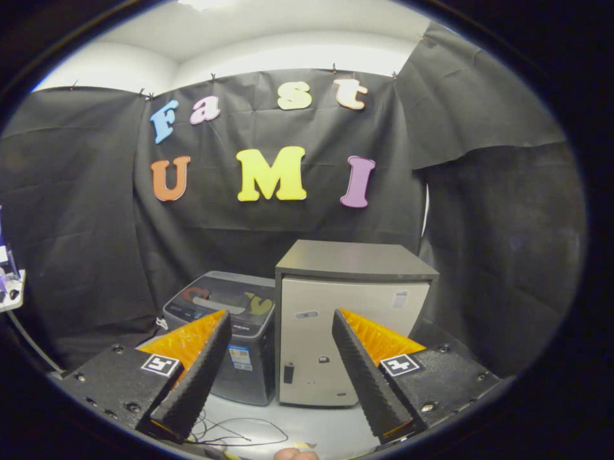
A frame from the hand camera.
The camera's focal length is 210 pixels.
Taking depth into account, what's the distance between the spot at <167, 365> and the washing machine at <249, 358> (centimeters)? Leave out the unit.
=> 57.0
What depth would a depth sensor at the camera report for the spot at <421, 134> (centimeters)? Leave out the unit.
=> 79.9
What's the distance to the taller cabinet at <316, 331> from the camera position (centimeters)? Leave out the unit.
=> 45.9
